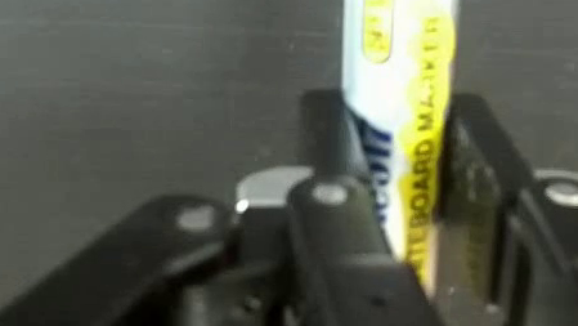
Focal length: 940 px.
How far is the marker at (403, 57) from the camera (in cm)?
15.1
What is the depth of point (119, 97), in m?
0.234
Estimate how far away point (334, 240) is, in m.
0.116
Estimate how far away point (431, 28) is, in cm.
15.3
